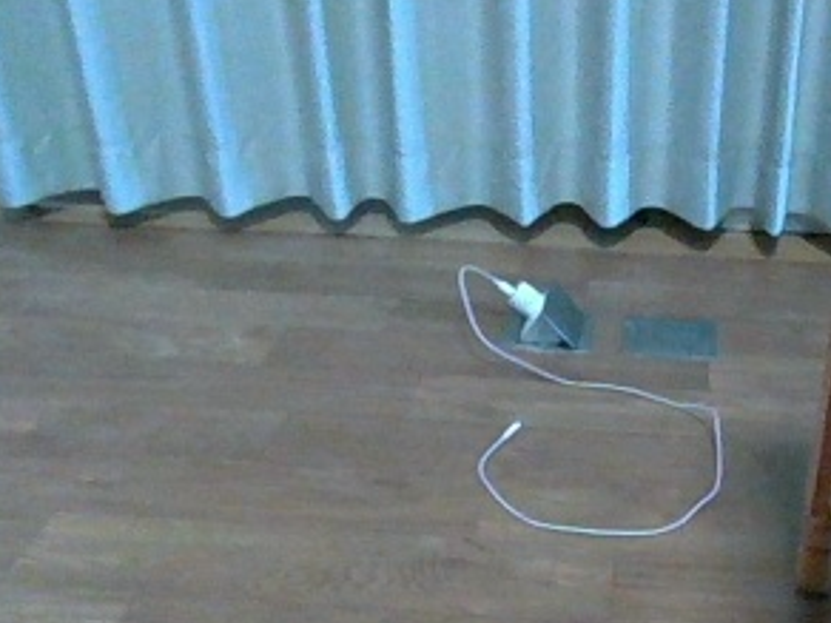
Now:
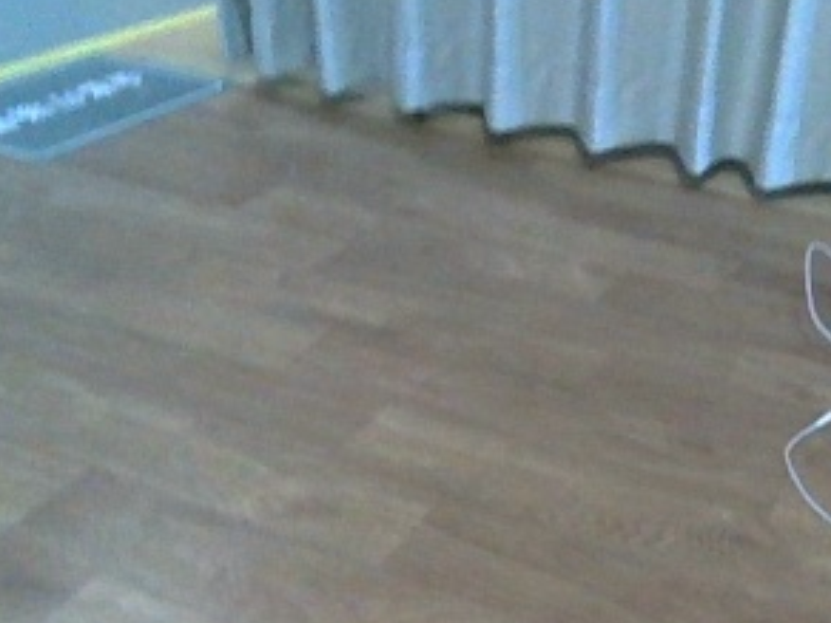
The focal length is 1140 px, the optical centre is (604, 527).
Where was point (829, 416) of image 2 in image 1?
[514, 427]
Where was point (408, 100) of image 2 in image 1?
[14, 197]
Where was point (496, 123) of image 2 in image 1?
[117, 205]
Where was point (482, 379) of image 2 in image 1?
[155, 464]
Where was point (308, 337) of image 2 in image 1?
out of view
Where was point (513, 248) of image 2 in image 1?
[162, 327]
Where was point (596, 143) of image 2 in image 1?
[228, 208]
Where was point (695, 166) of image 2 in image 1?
[337, 213]
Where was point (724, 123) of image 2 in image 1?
[355, 167]
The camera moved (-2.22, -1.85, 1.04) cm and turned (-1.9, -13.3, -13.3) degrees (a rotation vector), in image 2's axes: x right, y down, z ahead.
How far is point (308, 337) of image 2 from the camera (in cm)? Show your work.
Match in image 1: out of view, so can't triangulate
Depth by eye ≈ 128.7 cm
